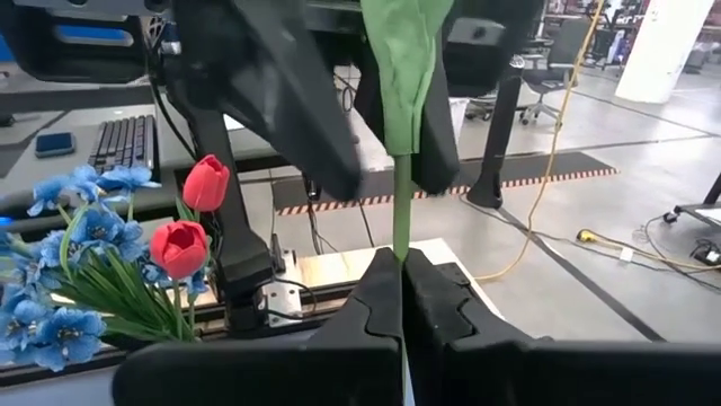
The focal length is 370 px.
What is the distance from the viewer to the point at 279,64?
105mm

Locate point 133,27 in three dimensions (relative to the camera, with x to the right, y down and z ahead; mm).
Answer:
(-82, -63, 127)

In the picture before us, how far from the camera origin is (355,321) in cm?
6.3

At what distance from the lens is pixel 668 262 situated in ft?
6.892

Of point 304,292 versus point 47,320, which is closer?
point 47,320

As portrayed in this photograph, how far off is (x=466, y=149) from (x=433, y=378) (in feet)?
11.378

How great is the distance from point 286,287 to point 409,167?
0.548 meters

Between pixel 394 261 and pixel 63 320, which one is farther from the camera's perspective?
pixel 63 320

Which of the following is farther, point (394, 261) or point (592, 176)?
point (592, 176)

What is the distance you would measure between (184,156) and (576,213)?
261.9 cm

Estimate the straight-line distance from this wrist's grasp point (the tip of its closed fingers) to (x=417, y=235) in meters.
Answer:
2.227

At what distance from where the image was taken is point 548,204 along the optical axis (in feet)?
8.746

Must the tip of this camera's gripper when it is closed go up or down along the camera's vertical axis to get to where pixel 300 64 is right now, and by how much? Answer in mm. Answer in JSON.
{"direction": "up", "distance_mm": 59}

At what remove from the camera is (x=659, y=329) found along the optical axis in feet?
5.493

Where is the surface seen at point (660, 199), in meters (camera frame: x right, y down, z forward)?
(2.286, -0.045, 2.762)

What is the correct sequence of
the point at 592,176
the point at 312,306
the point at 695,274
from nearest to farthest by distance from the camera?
the point at 312,306, the point at 695,274, the point at 592,176

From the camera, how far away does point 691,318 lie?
173.8 centimetres

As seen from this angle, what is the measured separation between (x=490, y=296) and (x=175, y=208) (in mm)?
1576

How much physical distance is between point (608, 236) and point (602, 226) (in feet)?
0.398

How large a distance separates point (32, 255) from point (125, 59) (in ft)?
0.641

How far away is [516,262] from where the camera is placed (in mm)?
2085

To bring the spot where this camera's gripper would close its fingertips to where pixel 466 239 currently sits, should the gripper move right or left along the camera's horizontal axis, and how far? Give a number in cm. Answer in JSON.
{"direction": "right", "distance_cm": 63.3}

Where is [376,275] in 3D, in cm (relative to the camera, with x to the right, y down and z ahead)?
(0.3, 1.6, 8.4)

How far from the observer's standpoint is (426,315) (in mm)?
71

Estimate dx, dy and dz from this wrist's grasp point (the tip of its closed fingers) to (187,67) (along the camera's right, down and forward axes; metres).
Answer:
(-0.078, -0.071, 0.027)

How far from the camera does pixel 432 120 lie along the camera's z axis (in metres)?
0.104

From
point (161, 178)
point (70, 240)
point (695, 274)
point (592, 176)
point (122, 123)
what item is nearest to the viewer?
point (70, 240)
